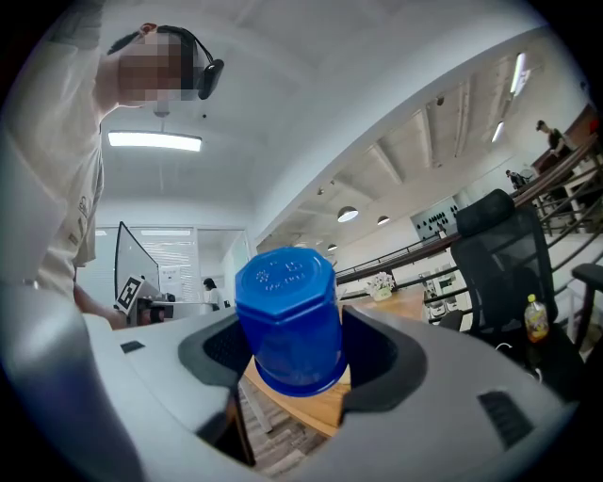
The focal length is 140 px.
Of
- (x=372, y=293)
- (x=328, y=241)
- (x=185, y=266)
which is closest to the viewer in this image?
(x=372, y=293)

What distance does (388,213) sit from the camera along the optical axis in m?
6.092

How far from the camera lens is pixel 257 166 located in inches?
111.49

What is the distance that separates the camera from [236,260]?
2.859 meters

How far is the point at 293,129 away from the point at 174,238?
2.576 metres

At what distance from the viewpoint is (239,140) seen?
7.208 feet

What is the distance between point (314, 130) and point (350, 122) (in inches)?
23.18

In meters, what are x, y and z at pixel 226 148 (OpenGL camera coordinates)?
(-1.457, 1.685, -2.231)

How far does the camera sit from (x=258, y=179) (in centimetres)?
278.3

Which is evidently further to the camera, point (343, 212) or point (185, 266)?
point (343, 212)

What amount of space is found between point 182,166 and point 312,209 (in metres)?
4.110

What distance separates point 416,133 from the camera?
2857 millimetres

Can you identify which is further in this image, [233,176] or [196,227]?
[233,176]

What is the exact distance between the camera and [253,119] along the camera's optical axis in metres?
1.926

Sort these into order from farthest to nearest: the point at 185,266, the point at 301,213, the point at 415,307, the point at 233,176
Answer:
the point at 301,213 → the point at 233,176 → the point at 185,266 → the point at 415,307

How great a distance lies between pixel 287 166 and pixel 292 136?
0.527 meters

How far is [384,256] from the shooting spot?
621.4cm

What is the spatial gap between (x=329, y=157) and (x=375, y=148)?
2.935 m

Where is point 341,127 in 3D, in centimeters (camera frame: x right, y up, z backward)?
(41.8, 122.0, -131.8)

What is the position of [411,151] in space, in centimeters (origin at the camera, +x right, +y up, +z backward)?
(354.3, 285.3, -359.2)

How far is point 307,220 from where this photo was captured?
6.319 meters

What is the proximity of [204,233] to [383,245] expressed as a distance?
22.989 feet

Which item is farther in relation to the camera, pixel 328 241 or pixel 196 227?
pixel 328 241
